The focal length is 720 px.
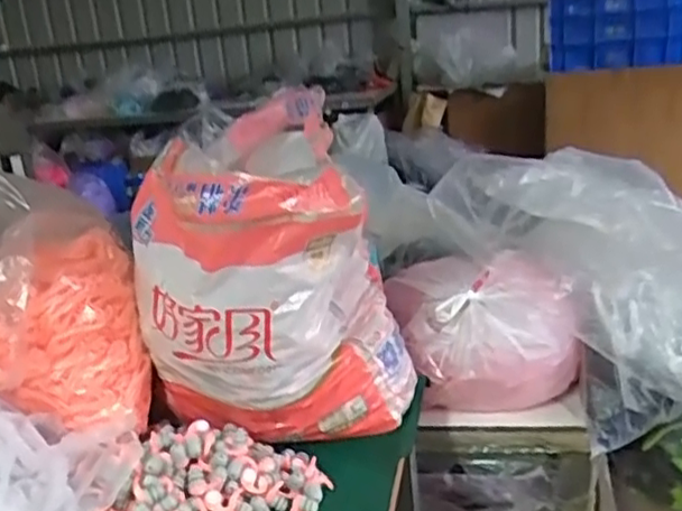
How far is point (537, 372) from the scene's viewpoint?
767 mm

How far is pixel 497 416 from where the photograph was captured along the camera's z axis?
2.566 feet

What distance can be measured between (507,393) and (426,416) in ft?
0.324

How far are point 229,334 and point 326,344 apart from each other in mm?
94

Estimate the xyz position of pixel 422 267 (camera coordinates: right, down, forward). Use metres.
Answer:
(0.106, 0.015, 0.932)

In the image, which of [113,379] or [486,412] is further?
[486,412]

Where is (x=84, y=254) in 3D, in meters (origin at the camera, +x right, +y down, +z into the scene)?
(-0.227, 0.000, 0.633)

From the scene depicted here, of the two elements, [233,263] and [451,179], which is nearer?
[233,263]

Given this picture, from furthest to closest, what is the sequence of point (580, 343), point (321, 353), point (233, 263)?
point (580, 343), point (321, 353), point (233, 263)

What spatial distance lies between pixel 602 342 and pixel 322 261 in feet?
1.155

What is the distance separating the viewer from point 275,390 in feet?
1.870

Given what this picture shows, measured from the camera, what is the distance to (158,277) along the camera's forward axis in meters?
0.577

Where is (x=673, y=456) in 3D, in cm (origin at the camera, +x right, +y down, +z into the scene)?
(38.1, 23.1, 82.0)

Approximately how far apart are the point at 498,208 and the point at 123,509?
573 millimetres

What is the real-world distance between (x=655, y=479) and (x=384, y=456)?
0.389 metres

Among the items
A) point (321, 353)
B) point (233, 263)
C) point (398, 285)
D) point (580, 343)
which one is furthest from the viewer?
point (398, 285)

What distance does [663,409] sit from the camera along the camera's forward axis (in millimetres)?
753

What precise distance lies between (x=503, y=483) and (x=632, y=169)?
41.3cm

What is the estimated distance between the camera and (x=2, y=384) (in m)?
0.540

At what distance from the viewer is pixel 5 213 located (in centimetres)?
59.3

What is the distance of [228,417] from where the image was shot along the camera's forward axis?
2.001 feet

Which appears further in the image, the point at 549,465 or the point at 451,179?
the point at 451,179

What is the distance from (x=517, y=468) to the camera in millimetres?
785
